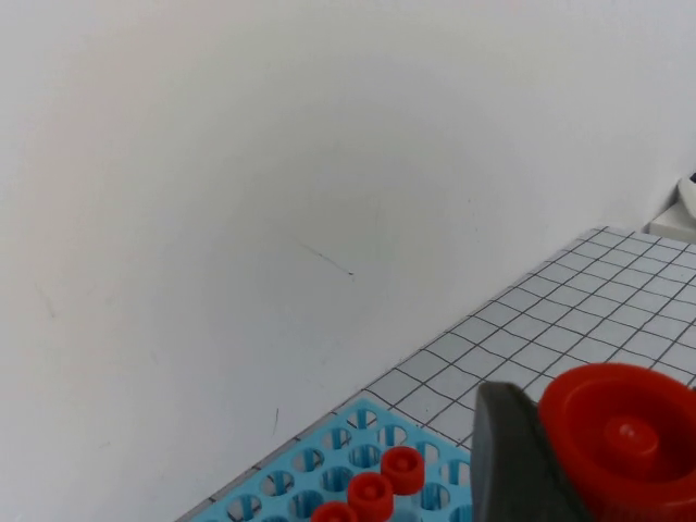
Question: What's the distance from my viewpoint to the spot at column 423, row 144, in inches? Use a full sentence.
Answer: In this image, the depth of the spot at column 423, row 144 is roughly 23.1 inches.

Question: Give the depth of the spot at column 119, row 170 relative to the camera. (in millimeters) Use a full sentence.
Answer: The z-distance from the camera to the spot at column 119, row 170 is 403 millimeters.

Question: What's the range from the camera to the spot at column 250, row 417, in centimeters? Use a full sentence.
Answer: Measured from the camera, the spot at column 250, row 417 is 53.5 centimeters away.

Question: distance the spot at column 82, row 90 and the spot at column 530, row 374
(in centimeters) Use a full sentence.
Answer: A straight line from the spot at column 82, row 90 to the spot at column 530, row 374 would be 45.0 centimeters long.

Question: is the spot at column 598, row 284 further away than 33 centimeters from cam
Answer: Yes

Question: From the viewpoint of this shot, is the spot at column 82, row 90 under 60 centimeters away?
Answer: Yes

